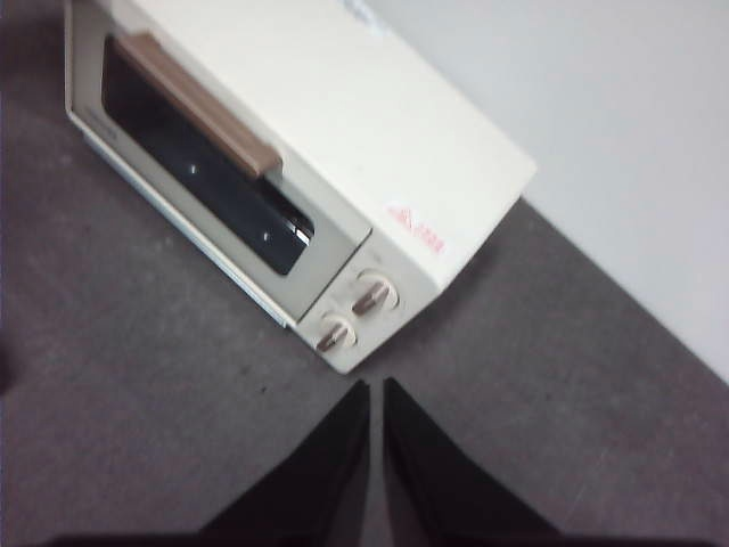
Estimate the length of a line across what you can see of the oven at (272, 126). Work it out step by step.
Physical span ≈ 25.4 cm
Edges: (178, 228), (368, 25)
Apparent span = sqrt((368 - 178)^2 + (228 - 25)^2) = 278 px
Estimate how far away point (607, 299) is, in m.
0.775
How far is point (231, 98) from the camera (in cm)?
35.1
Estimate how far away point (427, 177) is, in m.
0.394
